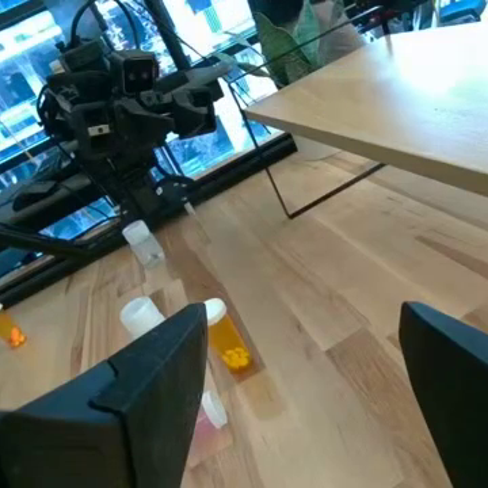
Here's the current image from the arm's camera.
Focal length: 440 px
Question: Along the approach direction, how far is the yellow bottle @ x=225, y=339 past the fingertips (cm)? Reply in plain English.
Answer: The approach-axis offset between the TCP and the yellow bottle @ x=225, y=339 is 19.9 centimeters.

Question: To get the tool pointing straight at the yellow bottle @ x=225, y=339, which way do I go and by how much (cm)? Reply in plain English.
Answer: The lateral and vertical move bringing the gripper in line with the yellow bottle @ x=225, y=339 is 4.5 centimeters left and 13.3 centimeters down.

